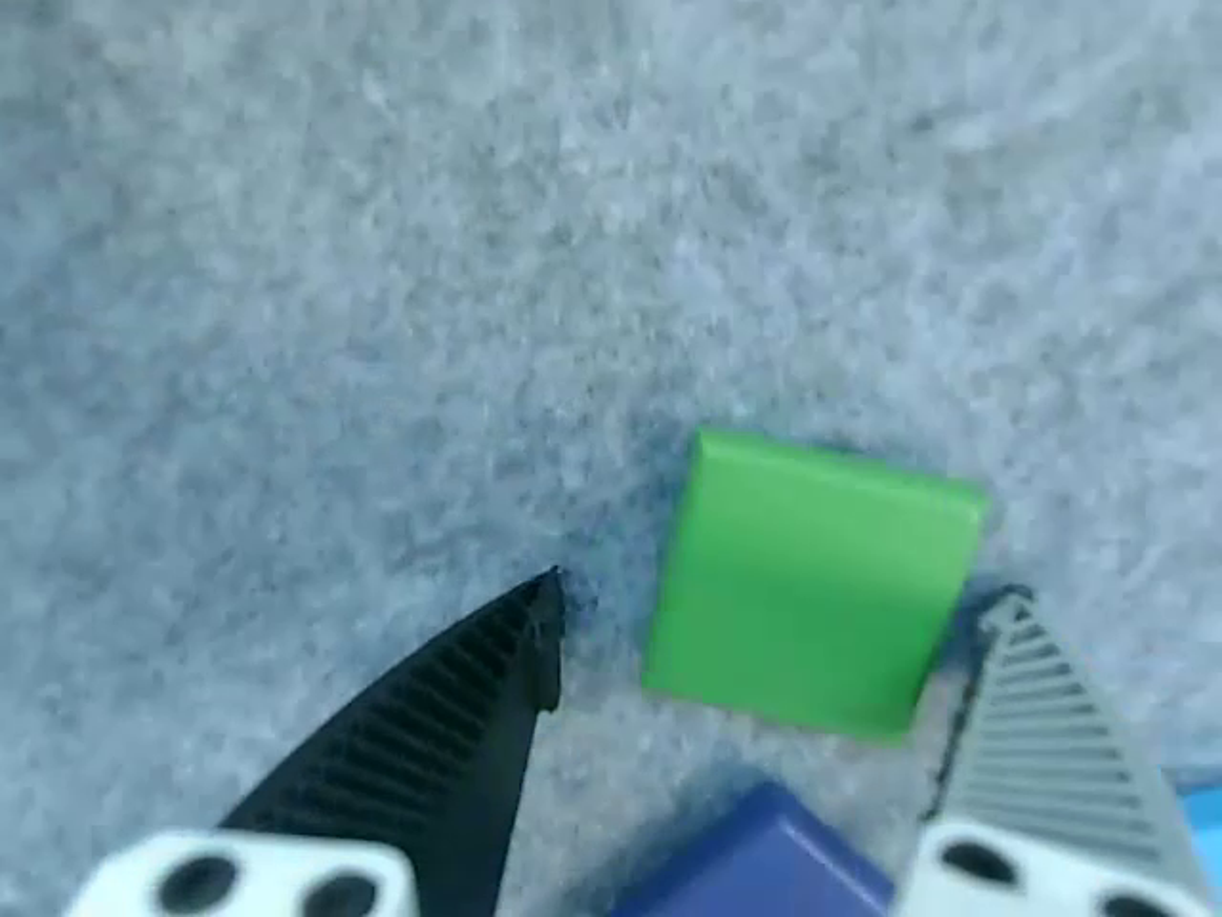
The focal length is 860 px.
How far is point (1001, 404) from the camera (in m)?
0.106
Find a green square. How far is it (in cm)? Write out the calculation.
Location: (816, 564)
Edges: (668, 554), (947, 620)
Size in pixels = √((947 − 668)² + (620 − 554)²) = 287 px
True size ≈ 3.5 cm
Depth = focal length × true size / size in pixels = 860 × 3.5 / 287 = 10.5 cm
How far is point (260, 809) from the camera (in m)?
0.082
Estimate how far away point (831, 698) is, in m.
0.110
